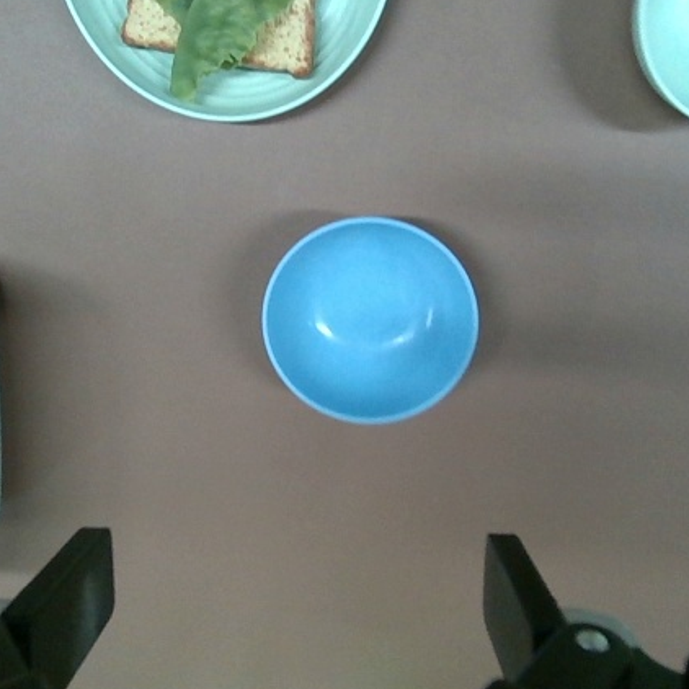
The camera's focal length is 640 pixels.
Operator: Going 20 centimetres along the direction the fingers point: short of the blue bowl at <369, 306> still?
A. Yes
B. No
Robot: A
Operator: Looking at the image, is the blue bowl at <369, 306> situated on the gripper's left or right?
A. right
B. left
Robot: A
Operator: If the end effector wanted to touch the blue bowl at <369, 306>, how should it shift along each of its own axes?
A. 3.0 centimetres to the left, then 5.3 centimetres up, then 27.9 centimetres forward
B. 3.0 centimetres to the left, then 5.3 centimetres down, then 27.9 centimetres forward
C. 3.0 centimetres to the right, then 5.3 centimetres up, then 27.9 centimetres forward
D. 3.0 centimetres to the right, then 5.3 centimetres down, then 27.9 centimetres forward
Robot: C
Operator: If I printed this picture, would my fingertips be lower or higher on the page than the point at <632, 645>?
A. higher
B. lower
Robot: A
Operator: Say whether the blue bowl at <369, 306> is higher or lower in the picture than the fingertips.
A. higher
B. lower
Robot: A
